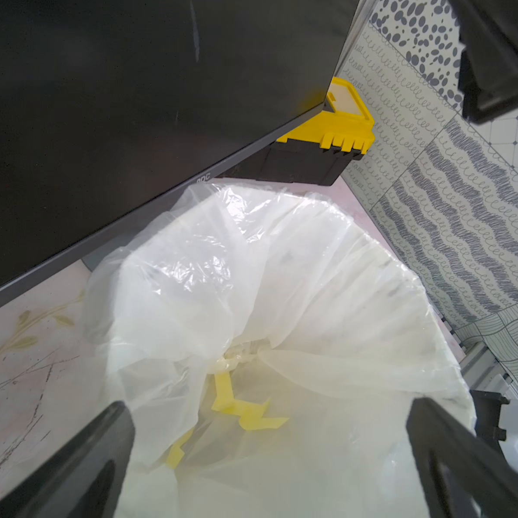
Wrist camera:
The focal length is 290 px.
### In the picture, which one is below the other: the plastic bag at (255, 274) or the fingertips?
The fingertips appear below the plastic bag at (255, 274) in the picture.

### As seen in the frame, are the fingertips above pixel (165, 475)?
Yes.

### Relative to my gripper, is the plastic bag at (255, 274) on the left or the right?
Relative to the end effector, the plastic bag at (255, 274) falls on the left.

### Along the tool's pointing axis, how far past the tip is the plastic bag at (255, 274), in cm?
Looking down the gripper's axis, the fingertips are behind the plastic bag at (255, 274) by 13.2 cm.

